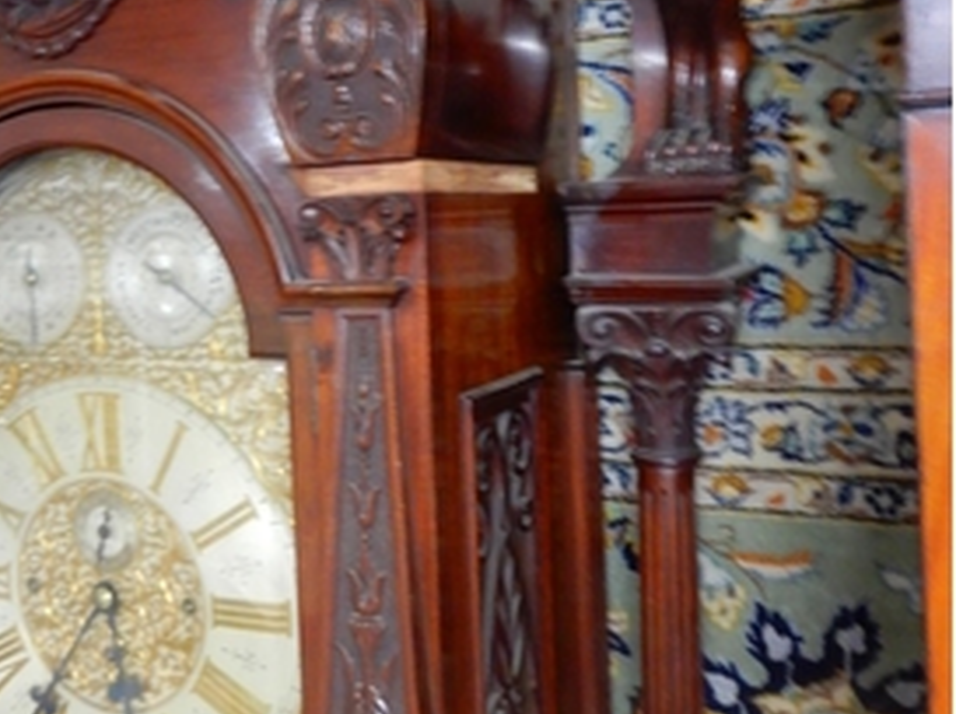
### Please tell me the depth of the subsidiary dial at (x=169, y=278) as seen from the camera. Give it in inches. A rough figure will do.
39 in

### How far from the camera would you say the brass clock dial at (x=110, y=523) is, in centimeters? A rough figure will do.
103 cm

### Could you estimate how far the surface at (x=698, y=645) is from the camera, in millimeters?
1087 mm

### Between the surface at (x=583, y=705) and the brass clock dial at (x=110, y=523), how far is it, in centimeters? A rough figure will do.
39 cm

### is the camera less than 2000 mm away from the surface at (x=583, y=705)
yes

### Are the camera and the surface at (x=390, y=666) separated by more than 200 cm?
no

